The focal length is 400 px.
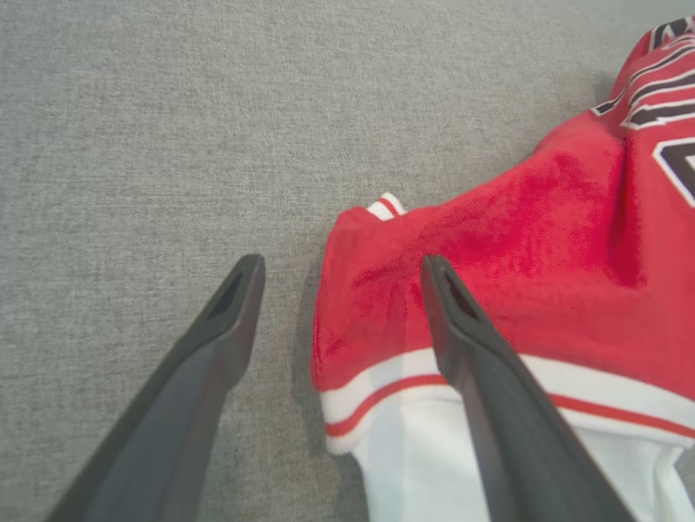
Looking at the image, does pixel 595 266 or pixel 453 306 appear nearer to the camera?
pixel 453 306

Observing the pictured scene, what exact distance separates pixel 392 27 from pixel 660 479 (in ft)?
0.719

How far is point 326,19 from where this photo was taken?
0.183m

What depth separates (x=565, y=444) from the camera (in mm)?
63

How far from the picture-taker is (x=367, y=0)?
0.197 metres

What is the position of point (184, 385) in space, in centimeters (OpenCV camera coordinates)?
(-2.9, 2.2, 7.0)

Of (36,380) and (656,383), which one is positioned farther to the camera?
(656,383)

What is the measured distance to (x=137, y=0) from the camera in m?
0.156

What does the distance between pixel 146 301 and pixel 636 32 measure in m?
0.359

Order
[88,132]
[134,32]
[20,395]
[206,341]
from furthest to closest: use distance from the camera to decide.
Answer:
[134,32]
[88,132]
[20,395]
[206,341]

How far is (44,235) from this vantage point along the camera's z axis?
0.375 ft

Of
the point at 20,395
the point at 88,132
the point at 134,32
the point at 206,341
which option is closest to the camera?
the point at 206,341

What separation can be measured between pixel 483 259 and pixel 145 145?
125 millimetres

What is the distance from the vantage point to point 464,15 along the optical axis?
0.710 ft

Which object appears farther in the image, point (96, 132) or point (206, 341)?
point (96, 132)

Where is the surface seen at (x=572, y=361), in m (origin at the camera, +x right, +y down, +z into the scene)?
(0.074, 0.033, 0.133)

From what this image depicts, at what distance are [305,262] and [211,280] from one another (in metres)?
0.032

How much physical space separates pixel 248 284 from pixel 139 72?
0.106 meters

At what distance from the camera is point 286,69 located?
0.536ft

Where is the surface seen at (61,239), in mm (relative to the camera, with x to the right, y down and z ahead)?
(-87, -6, 115)

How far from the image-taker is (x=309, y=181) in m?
0.147

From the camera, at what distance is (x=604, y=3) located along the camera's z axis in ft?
0.931
